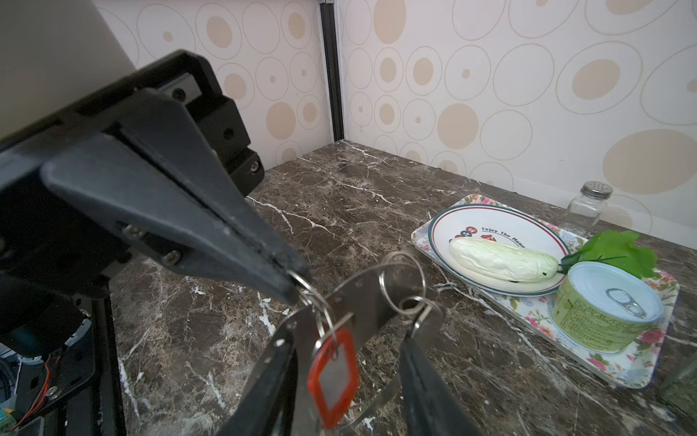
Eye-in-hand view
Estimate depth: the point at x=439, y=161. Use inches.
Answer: 27 in
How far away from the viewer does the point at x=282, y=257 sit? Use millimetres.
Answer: 79 mm
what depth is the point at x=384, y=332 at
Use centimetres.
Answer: 31 cm
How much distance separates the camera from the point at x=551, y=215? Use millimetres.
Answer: 470 mm
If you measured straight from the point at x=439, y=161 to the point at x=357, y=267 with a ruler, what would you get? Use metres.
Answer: 0.43 m
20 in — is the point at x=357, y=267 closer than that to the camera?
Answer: yes
